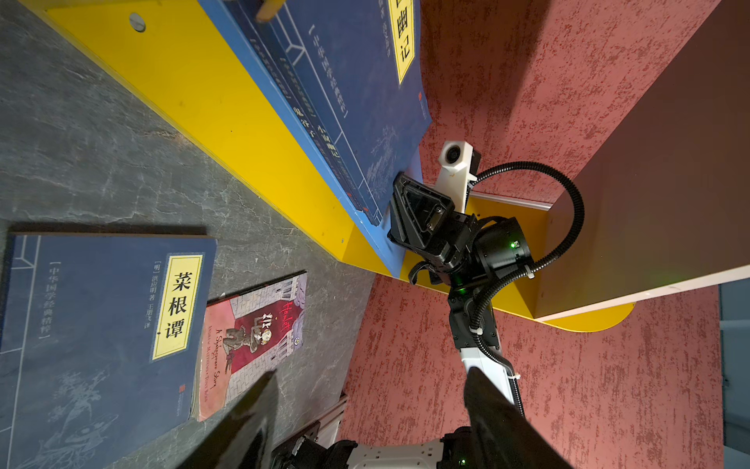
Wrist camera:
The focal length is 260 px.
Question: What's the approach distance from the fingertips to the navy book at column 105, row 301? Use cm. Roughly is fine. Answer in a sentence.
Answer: Projected onto the approach axis, the distance from the fingertips to the navy book at column 105, row 301 comes to 10 cm.

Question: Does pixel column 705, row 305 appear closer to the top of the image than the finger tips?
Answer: Yes.

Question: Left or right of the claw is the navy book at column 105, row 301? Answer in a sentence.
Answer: With respect to the fingers, the navy book at column 105, row 301 is located on the left.

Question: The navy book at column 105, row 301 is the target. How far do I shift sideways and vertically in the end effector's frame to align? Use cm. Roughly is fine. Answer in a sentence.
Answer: The sideways and vertical offset from the gripper's axis to the navy book at column 105, row 301 is 20 cm left and 5 cm down.

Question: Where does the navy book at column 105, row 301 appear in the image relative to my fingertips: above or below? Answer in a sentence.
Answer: The navy book at column 105, row 301 appears above the fingertips in the image.

